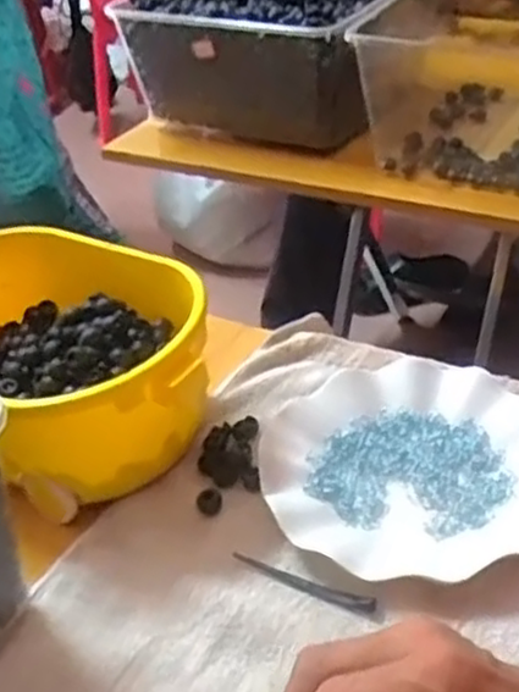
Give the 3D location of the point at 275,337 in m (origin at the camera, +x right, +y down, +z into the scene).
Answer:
(0.013, -0.006, 0.674)

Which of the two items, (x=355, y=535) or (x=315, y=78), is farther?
(x=315, y=78)

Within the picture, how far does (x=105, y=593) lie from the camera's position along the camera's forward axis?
1.586 ft

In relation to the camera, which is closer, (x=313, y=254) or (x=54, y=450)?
(x=54, y=450)

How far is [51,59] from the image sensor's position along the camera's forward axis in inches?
97.47

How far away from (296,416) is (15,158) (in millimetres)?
1200

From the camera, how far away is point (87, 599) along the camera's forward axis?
1.574ft

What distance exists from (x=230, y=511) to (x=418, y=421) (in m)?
0.139

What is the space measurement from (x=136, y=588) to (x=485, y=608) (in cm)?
19.7

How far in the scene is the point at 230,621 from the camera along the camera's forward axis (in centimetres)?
45.9

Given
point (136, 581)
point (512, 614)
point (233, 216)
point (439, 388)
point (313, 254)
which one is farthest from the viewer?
point (233, 216)

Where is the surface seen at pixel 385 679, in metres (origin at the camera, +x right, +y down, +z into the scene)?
(0.047, 0.125, 0.307)

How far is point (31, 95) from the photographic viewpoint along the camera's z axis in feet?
5.319

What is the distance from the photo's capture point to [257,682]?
429 millimetres

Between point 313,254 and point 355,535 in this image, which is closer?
point 355,535

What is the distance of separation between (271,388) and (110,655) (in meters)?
0.236

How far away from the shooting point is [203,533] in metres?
0.512

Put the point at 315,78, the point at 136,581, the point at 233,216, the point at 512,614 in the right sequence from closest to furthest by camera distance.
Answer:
the point at 512,614
the point at 136,581
the point at 315,78
the point at 233,216

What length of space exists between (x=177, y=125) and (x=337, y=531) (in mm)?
674

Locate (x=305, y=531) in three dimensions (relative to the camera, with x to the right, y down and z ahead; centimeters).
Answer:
(2.7, 10.9, 49.0)

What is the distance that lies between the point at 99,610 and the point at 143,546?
0.048 meters

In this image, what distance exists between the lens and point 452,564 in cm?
45.4

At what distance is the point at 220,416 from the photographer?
60.7 centimetres
